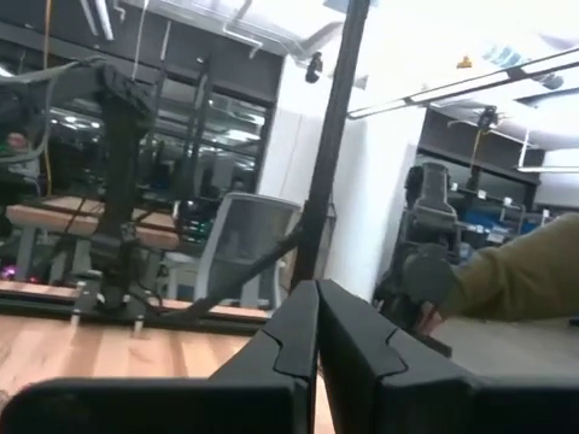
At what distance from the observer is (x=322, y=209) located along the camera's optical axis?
2.673 ft

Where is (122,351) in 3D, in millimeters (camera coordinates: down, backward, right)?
(214, -611, -266)

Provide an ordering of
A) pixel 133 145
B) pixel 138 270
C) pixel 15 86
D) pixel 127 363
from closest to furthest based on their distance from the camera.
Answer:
pixel 15 86 < pixel 127 363 < pixel 133 145 < pixel 138 270

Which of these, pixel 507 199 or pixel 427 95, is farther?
pixel 507 199

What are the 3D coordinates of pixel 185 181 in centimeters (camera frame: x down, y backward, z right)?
(-33.1, -362.9, -97.4)

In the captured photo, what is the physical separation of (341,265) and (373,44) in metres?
2.210

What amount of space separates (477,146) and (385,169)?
1708 mm

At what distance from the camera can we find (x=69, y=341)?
59.9 cm

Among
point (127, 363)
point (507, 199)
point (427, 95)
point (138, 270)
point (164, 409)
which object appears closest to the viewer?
point (164, 409)

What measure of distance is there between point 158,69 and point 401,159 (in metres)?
2.754

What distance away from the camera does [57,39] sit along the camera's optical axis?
386.5 cm

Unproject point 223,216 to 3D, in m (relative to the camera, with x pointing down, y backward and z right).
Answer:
(-0.003, -1.821, -0.308)

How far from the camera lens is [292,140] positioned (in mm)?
4000

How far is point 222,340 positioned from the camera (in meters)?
0.744

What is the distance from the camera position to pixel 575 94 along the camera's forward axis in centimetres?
405.2

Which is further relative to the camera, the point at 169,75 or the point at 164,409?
the point at 169,75

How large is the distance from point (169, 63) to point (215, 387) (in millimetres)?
4658

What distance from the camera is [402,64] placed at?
12.249ft

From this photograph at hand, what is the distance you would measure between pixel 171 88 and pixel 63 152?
1.364m

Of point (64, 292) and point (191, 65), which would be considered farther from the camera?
point (191, 65)

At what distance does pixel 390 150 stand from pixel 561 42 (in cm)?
164.3

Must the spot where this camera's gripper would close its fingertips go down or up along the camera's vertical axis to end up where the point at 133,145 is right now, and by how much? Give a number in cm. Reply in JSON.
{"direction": "up", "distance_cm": 14.2}

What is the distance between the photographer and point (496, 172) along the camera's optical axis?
198.46 inches

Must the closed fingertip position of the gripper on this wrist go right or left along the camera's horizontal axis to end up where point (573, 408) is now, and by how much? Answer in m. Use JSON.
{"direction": "right", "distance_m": 0.017}

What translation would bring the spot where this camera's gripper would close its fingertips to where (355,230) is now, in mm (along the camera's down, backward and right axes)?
(126, -4019, 681)

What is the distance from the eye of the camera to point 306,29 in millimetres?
4179

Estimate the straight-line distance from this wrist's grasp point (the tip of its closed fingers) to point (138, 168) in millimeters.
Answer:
663
